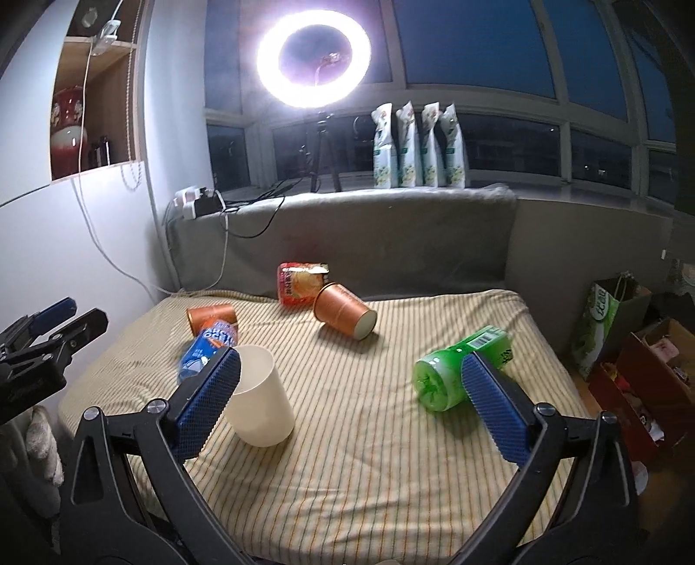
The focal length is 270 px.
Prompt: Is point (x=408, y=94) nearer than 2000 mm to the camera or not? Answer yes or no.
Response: Yes

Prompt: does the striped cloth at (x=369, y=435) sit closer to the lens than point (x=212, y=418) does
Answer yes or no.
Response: No

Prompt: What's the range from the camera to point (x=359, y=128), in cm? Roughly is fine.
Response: 117 cm

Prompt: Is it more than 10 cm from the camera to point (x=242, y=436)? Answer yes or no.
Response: Yes

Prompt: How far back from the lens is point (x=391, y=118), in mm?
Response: 570 mm

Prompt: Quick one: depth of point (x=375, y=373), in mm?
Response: 337 mm

